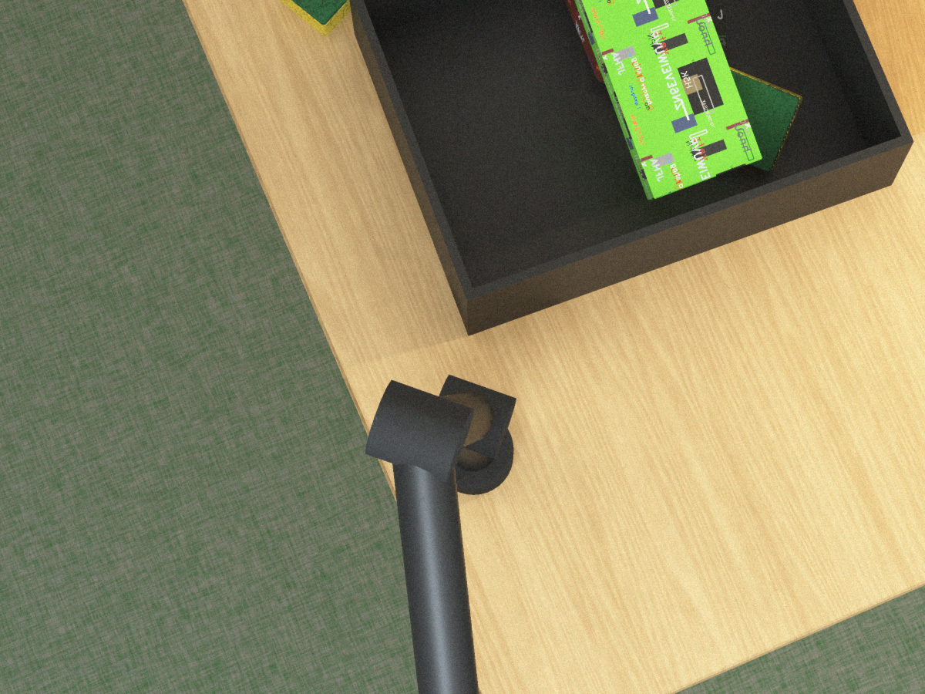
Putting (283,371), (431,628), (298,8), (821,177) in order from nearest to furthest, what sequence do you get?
1. (431,628)
2. (821,177)
3. (298,8)
4. (283,371)

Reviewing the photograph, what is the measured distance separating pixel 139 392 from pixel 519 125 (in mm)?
768

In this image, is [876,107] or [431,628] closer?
[431,628]

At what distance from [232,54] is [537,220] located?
31.7 cm

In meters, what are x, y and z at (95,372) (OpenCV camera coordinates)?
(-0.417, 0.029, 2.805)

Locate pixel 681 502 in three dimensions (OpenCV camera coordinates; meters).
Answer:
(0.189, 0.134, 2.123)

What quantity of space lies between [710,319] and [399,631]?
72.1cm

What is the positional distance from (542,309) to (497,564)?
0.752ft

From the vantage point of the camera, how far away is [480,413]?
1.845m

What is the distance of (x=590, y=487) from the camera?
2.127 m

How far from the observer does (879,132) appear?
213.7cm

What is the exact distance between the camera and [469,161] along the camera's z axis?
7.204ft

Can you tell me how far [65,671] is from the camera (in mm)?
2723

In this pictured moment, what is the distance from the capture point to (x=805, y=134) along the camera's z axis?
219.8cm

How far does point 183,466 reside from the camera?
2777 mm

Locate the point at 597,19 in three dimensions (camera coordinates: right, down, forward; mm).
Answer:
(114, -276, 2081)

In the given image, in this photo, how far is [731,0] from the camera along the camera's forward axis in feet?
7.316

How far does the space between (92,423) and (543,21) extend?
2.753 ft

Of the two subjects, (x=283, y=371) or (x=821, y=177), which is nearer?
(x=821, y=177)

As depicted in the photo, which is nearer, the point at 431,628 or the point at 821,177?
the point at 431,628

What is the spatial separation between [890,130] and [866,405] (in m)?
0.239

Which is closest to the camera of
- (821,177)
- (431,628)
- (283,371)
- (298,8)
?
(431,628)

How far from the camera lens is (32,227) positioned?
2.847 metres
